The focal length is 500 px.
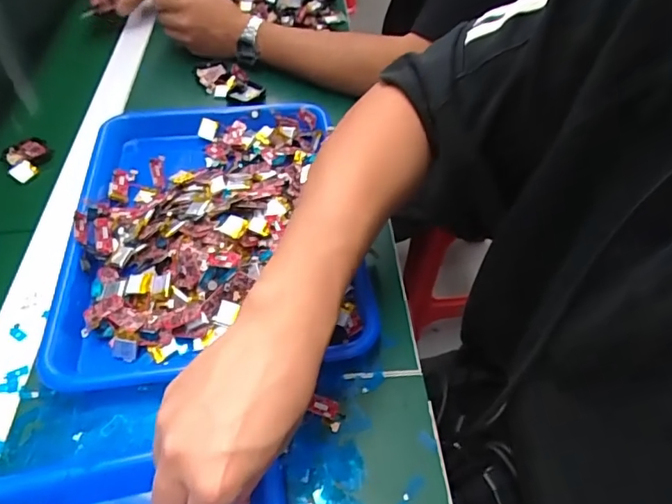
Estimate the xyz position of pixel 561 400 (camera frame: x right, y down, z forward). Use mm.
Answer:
(157, 104, 352)

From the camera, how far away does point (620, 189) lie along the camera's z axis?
28.8 cm

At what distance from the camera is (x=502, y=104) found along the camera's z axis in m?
0.317

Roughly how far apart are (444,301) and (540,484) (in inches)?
30.17

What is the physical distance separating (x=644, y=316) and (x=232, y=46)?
575 millimetres

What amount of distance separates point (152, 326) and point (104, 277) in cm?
7.8

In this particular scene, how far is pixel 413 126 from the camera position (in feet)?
1.152

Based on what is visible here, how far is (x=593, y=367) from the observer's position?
12.71 inches

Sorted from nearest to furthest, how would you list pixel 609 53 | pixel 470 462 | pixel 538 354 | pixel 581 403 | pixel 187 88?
pixel 609 53
pixel 581 403
pixel 538 354
pixel 470 462
pixel 187 88

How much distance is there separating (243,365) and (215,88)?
0.458m

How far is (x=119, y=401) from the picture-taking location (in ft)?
1.223

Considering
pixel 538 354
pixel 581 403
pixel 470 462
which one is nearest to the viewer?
pixel 581 403

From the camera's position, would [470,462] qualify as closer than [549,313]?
No

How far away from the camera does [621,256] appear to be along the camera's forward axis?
0.956ft

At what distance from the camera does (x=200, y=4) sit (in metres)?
0.632

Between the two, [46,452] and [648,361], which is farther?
[46,452]

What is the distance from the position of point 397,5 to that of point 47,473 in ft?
2.489

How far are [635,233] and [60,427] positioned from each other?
1.292 feet

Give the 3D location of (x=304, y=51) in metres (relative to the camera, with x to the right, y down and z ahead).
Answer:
(-0.040, -0.251, 0.627)

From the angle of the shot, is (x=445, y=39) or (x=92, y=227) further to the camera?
(x=92, y=227)

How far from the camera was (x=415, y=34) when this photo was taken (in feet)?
1.937

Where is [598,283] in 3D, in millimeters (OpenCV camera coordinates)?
(163, 19, 312)

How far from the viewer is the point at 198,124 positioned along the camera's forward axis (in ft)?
1.844
